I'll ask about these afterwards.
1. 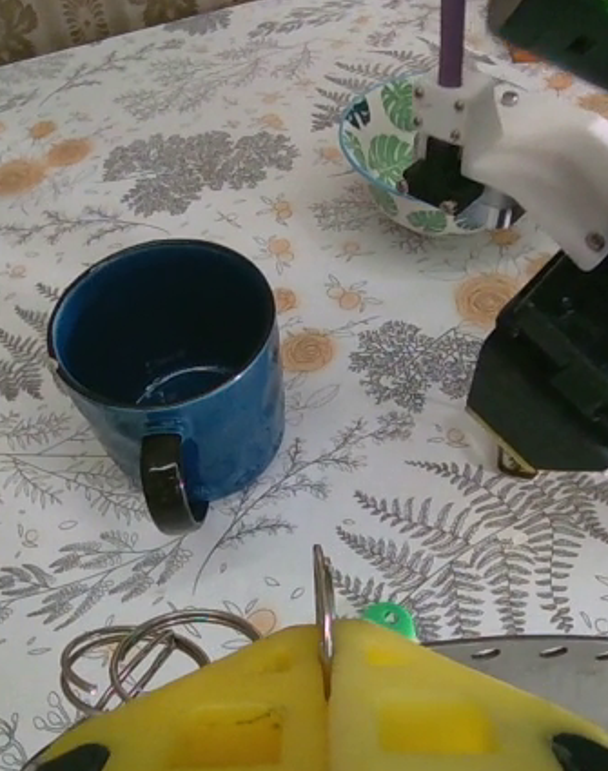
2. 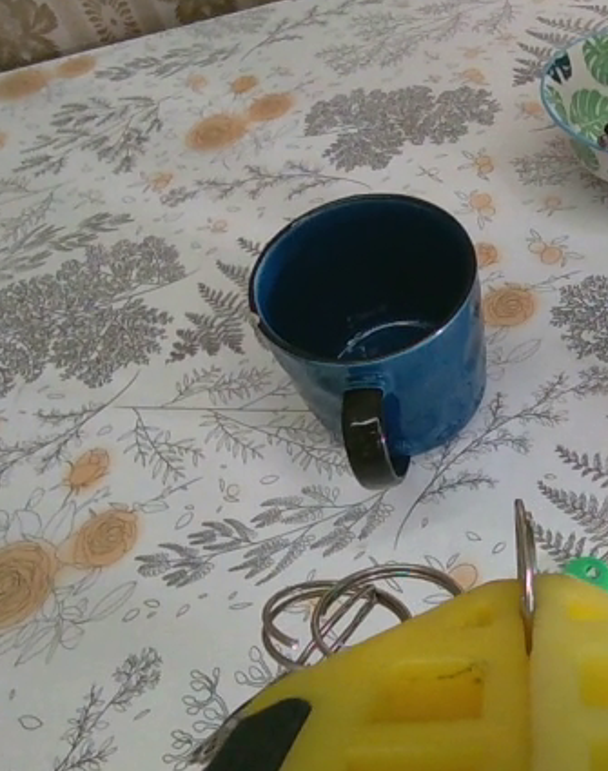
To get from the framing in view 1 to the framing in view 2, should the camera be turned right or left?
left

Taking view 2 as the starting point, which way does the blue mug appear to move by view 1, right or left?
left

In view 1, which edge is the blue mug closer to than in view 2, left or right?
left

